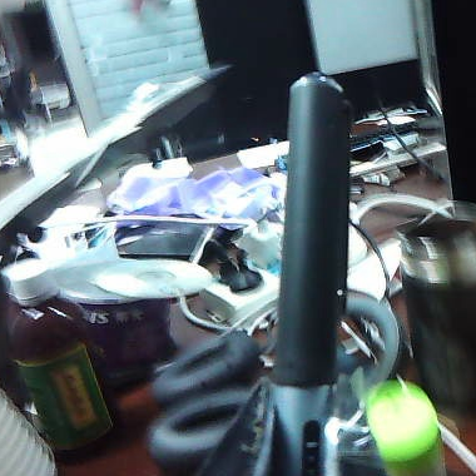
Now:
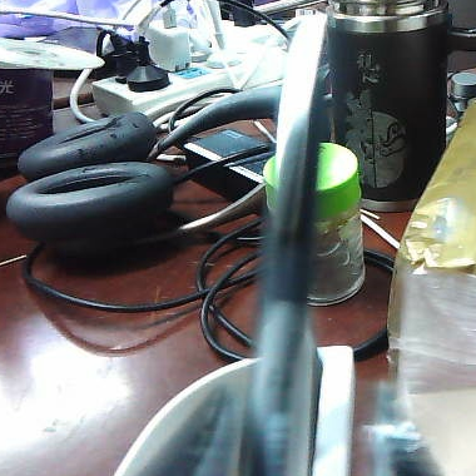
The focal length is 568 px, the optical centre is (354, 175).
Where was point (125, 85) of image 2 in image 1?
[228, 287]
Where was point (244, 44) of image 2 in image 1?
hidden
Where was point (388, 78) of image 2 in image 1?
[456, 316]
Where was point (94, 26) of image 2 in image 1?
[197, 225]
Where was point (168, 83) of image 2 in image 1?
[263, 284]
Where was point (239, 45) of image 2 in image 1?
hidden
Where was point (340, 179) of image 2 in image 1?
[424, 436]
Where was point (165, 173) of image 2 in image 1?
hidden
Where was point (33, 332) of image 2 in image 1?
out of view
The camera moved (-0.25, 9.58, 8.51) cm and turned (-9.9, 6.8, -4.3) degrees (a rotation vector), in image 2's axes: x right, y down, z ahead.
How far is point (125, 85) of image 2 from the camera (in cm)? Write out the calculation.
Match in image 1: (228, 287)
Lens distortion: small
With the camera's turn undone = (228, 287) rotated by (9.9, -6.8, 4.3) degrees = (153, 177)
Disparity in y = 177 - 85 = 92 px
Pixels from centre = 177 - 175 = 2 px
Depth = (focal length * move down - pixels from centre * move ahead) / disparity = (568 * 9.58 - 2 * 8.51) / 92 = (5441.44 - 17.02) / 92 = 5424.42 / 92 = 59.0 cm
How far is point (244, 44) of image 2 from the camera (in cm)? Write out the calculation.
Match in image 1: hidden, so can't triangulate
Depth by eye ~ 70.8 cm
